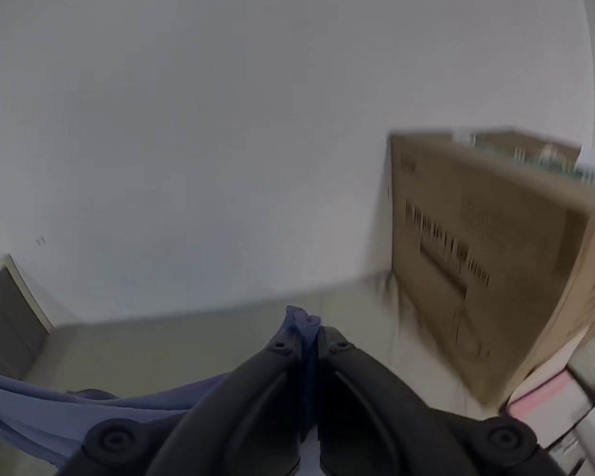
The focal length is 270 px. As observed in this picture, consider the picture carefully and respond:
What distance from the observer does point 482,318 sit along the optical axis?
0.442 metres

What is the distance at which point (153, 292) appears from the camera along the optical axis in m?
0.848

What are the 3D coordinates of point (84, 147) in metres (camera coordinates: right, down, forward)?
(-0.629, -0.252, 0.603)

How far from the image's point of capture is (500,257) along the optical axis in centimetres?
37.6

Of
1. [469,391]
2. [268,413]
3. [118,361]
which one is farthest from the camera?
[118,361]

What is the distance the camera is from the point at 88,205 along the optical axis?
68.0 centimetres

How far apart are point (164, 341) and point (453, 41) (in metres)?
1.311

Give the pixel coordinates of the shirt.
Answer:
(59, 406)

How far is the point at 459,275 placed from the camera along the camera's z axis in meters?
0.515

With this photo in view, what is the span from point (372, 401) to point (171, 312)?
3.238 feet

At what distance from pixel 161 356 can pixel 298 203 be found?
633 millimetres

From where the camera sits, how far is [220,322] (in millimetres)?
836

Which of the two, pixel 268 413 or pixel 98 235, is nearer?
pixel 268 413

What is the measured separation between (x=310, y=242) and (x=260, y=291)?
9.52 inches

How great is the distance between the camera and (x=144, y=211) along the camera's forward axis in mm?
720

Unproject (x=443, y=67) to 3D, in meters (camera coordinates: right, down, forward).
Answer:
(0.436, -0.505, 0.621)

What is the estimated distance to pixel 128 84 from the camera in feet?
1.819
